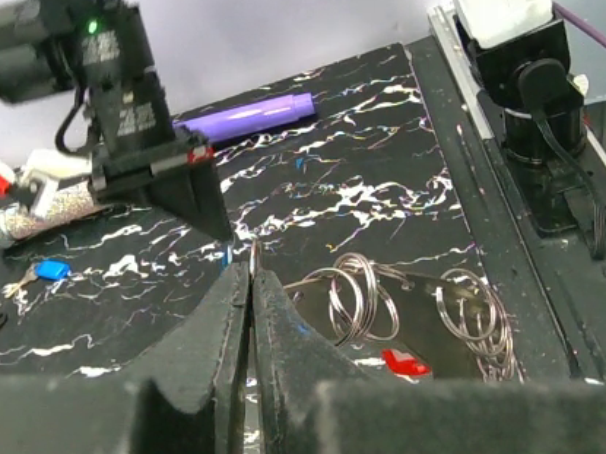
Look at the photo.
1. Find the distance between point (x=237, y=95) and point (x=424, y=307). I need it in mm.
about 428 mm
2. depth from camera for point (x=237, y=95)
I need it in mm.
about 763 mm
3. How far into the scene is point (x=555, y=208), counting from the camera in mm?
about 481 mm
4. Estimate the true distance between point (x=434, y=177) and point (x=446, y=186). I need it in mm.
about 17 mm
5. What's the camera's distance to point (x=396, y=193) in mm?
about 551 mm
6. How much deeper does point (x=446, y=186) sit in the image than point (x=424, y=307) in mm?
about 79 mm
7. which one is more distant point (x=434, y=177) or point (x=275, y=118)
point (x=275, y=118)
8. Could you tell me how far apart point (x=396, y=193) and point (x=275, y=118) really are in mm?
about 192 mm
